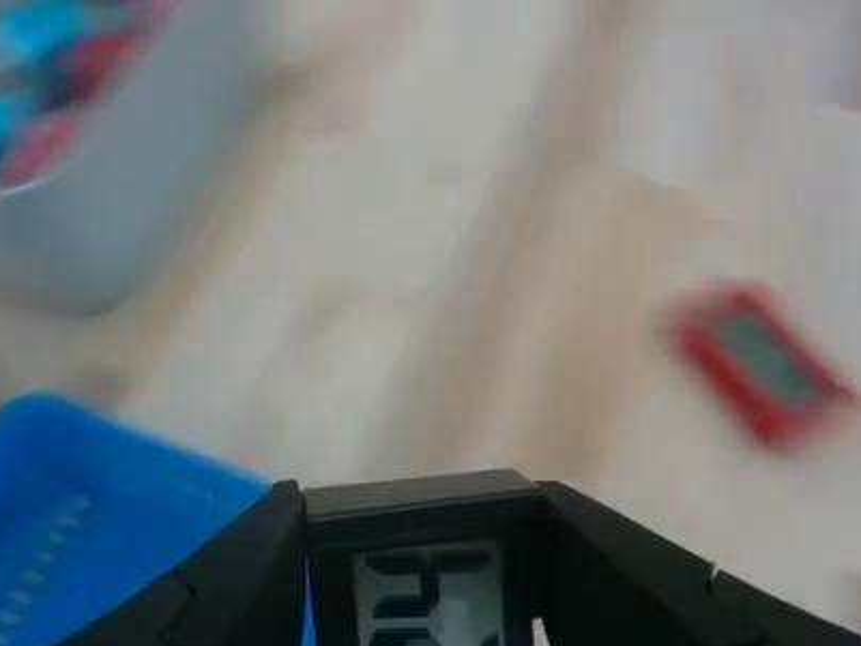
Input: In comparison with the blue basket at (84, 503), is the red clock positioned left or right in the photo?
Output: right
Input: Vertically in the image, from the red clock to the blue basket at (84, 503): up or down?
Output: down
